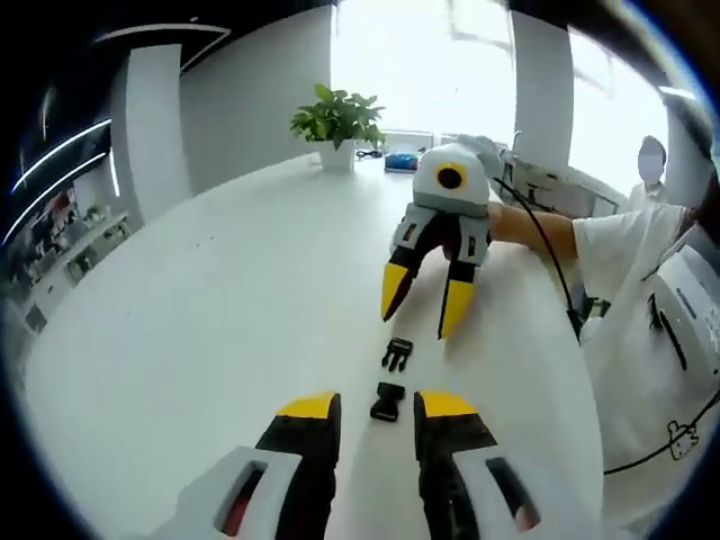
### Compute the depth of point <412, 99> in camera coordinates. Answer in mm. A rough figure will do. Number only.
1767

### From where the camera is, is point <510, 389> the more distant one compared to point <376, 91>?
No.

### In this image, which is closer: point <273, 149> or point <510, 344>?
point <510, 344>

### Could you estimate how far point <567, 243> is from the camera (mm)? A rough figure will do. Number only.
300

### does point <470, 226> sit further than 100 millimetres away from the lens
Yes.

